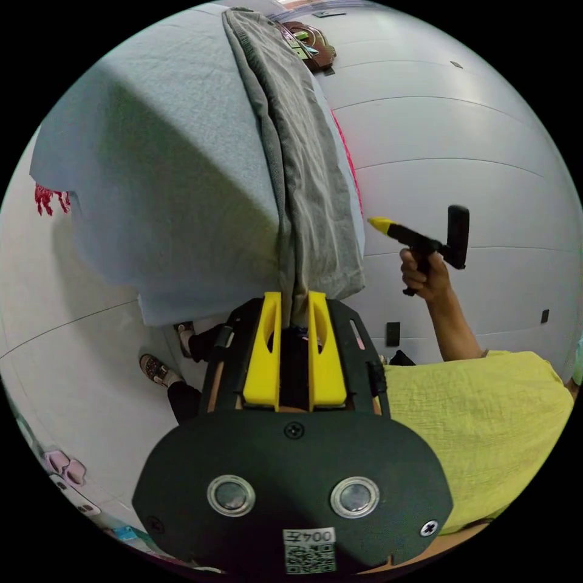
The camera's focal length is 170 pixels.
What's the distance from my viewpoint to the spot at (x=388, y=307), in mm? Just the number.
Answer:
1434
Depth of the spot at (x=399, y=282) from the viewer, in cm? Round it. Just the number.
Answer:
133
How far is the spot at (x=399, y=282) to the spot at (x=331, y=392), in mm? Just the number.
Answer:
1563
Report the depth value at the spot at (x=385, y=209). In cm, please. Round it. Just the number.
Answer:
125
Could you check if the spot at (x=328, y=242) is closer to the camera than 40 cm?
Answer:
yes
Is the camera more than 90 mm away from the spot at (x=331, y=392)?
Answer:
no
